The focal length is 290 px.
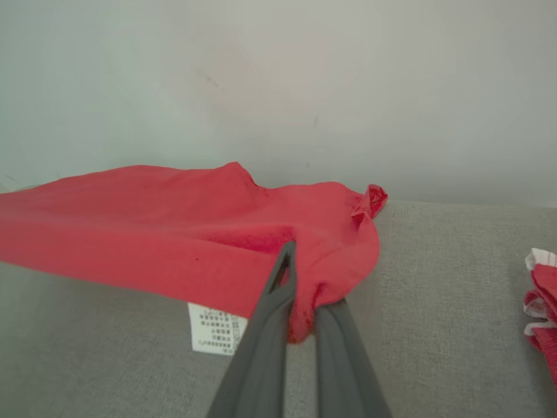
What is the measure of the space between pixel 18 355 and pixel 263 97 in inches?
16.59

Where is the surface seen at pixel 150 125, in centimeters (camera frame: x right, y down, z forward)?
(-24.8, -16.1, 57.2)

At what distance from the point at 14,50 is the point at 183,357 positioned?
63.6 cm

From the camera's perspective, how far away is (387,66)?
1.151 ft

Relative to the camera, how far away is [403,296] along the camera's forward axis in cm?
24.5

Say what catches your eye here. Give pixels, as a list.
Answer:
- white label (214, 328)
- garment (138, 226)

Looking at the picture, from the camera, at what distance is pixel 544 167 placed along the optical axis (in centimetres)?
38.3

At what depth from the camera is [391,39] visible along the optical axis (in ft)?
1.06

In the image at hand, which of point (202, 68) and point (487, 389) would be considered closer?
point (487, 389)

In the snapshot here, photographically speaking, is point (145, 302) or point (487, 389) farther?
point (145, 302)

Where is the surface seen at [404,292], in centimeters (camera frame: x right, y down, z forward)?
(11.4, 7.7, 24.7)

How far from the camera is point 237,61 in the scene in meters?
0.41

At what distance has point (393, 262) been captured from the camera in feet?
0.89

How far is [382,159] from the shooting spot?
0.47m

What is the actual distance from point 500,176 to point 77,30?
706 millimetres

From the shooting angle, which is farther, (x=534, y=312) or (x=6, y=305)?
(x=6, y=305)

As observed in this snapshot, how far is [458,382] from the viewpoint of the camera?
194 millimetres

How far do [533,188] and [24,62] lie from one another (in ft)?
3.04
